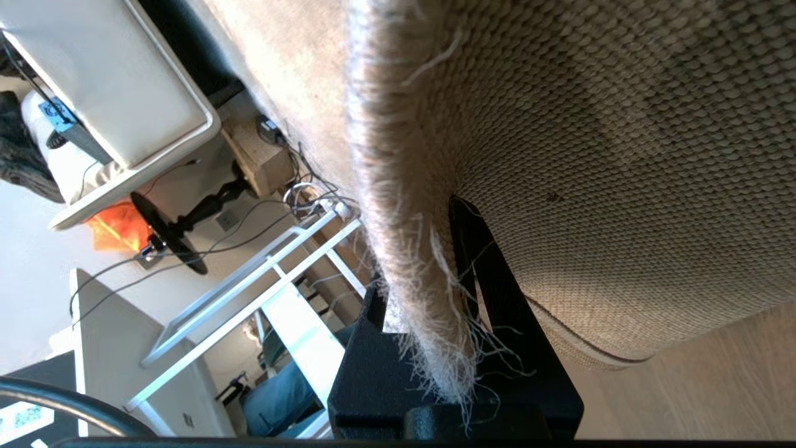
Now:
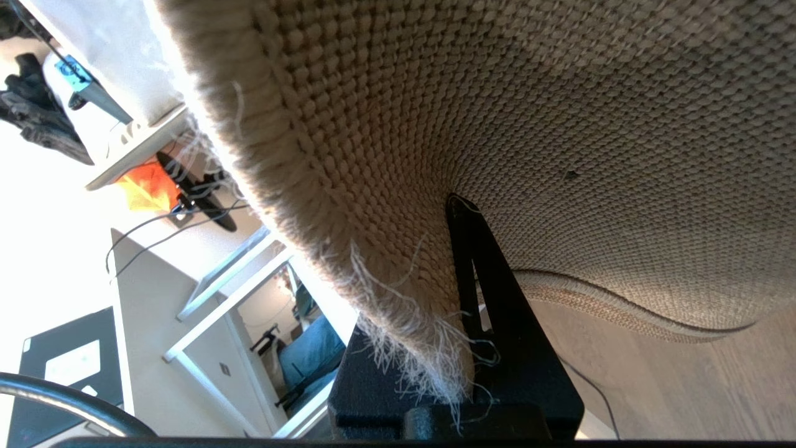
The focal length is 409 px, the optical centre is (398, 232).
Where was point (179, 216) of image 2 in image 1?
[148, 258]
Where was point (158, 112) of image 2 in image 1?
[140, 155]
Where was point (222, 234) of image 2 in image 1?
[194, 278]
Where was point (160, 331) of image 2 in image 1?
[122, 379]
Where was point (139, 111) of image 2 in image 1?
[121, 153]
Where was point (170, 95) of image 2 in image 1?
[155, 139]
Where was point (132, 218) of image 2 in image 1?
[98, 259]
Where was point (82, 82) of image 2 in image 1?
[66, 123]
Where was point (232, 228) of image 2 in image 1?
[204, 271]
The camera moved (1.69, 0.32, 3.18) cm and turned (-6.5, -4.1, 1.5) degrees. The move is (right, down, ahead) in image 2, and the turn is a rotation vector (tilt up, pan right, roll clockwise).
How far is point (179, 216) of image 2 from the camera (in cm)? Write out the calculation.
In image 1: (148, 258)
Lens distortion: small
Without the rotation = (148, 258) rotated by (6.5, 4.1, -1.5) degrees = (187, 217)
Shift in x = 187 − 179 = 8 px, too small to triangulate
Depth by eye ≈ 180.0 cm
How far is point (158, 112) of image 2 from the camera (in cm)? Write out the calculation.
In image 1: (140, 155)
Lens distortion: small
Without the rotation = (140, 155) rotated by (6.5, 4.1, -1.5) degrees = (171, 116)
Shift in x = 171 − 158 = 13 px
Pixels from centre = 171 − 398 = -227 px
Depth = (focal length × move right − pixels from centre × move ahead) ÷ shift = (409 × 1.69 − (-227) × 3.18) ÷ 13 = (691.21 − (-721.86)) ÷ 13 = 1413.07 ÷ 13 = 108.7 cm
